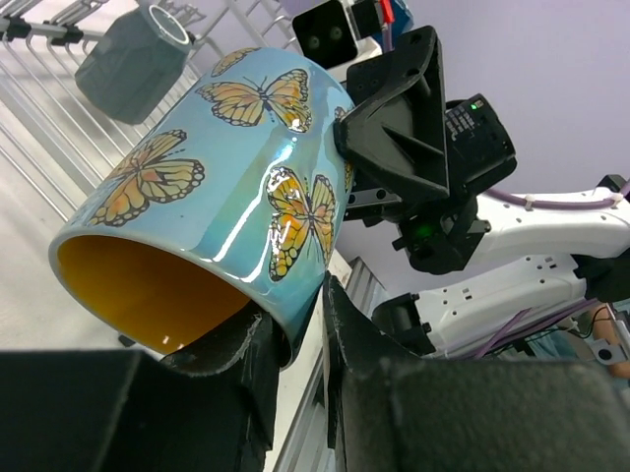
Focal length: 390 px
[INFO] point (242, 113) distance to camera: 131 millimeters
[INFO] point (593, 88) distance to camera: 620 millimeters
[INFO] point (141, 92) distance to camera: 405 millimeters
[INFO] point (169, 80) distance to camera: 412 millimeters
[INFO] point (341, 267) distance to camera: 770 millimeters
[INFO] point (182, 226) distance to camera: 106 millimeters
